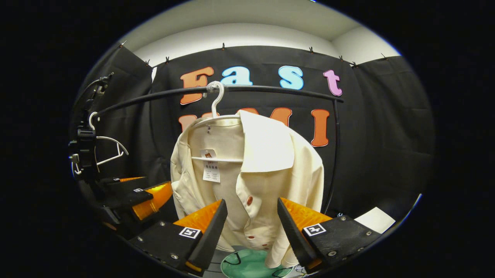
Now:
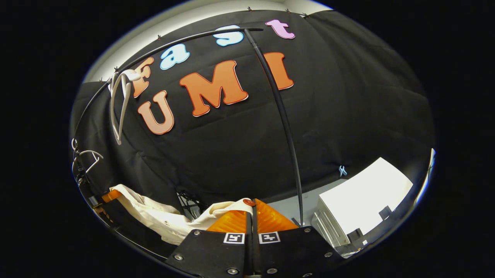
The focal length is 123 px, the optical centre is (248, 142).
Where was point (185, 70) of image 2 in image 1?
[244, 101]
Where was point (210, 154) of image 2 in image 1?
hidden
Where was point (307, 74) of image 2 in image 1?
[339, 135]
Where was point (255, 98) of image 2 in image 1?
hidden
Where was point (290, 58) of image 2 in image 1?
[332, 117]
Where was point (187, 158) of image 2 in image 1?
hidden
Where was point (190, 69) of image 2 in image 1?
[249, 102]
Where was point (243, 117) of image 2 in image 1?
hidden
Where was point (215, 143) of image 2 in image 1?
hidden
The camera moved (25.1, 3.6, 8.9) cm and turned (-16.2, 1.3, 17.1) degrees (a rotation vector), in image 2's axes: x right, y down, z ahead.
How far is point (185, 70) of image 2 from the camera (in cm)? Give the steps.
In image 1: (244, 101)
Lens distortion: too large to triangulate
Estimated depth ≈ 59.9 cm
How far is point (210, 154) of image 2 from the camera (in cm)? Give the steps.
In image 1: hidden, so can't triangulate
Estimated depth ≈ 84.3 cm
